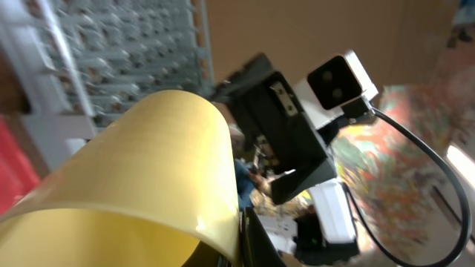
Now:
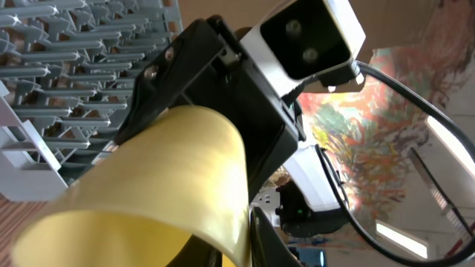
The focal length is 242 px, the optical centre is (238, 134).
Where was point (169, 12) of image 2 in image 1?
[202, 52]
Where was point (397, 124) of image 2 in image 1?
[416, 160]
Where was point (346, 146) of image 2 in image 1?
[362, 180]
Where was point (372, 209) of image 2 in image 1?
[393, 250]
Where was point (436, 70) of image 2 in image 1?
[453, 108]
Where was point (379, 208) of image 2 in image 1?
[401, 250]
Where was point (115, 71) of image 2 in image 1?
hidden
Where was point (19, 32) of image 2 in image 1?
[93, 67]
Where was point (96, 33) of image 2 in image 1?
[144, 67]
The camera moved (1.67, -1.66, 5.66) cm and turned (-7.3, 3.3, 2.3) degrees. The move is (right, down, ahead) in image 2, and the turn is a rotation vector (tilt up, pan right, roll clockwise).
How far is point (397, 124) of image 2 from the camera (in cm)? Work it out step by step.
Match in image 1: (416, 160)
Lens distortion: small
With the camera's turn undone = (416, 160) rotated by (7.3, -3.3, -2.3) degrees = (395, 122)
Disparity in x = 395 - 397 = -2 px, too small to triangulate
Depth ≈ 270.3 cm
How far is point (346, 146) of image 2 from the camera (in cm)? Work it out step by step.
Match in image 1: (362, 180)
Lens distortion: small
With the camera's turn undone = (362, 180) rotated by (7.3, -3.3, -2.3) degrees = (344, 143)
Disparity in y = 143 - 146 = -3 px, too small to triangulate
Depth ≈ 296.2 cm
